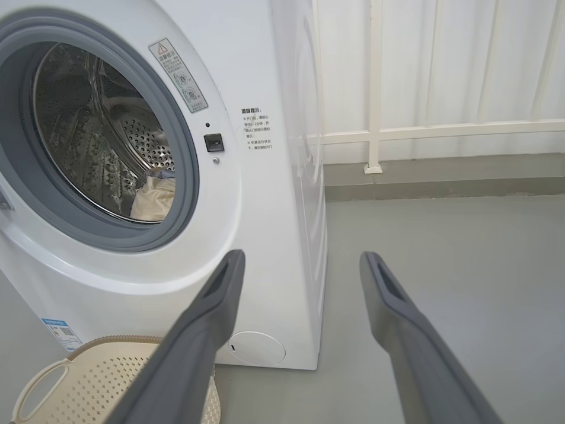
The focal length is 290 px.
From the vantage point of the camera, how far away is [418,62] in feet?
3.22

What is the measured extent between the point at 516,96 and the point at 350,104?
599 mm

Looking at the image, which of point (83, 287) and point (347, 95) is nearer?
point (83, 287)

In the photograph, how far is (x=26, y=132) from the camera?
0.45 metres

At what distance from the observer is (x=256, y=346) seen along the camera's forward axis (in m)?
0.52

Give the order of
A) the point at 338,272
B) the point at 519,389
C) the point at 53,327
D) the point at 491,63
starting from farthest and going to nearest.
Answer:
1. the point at 491,63
2. the point at 338,272
3. the point at 53,327
4. the point at 519,389

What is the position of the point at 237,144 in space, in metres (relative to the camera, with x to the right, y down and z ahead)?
(-0.051, -0.078, 0.336)

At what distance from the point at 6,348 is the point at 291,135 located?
88.4 centimetres

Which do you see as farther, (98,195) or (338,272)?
(338,272)

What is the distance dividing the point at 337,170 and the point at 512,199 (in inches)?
25.09

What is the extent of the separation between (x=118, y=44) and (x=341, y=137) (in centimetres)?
85.2

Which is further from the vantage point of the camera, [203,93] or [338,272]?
[338,272]

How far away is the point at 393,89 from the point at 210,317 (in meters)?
1.16

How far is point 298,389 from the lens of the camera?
1.717 ft

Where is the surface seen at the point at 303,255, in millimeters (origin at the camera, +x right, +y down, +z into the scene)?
(30, 60, 408)

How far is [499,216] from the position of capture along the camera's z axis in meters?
0.92

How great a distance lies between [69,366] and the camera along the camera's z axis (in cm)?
49.2

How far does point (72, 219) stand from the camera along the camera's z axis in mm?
478

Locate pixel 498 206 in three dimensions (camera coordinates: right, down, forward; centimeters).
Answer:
(75.7, -2.1, 98.0)

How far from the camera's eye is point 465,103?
1.03 meters

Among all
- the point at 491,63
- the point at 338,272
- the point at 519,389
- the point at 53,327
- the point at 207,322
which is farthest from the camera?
the point at 491,63

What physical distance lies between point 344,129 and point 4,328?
1.20m

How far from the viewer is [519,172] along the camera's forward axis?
3.573ft
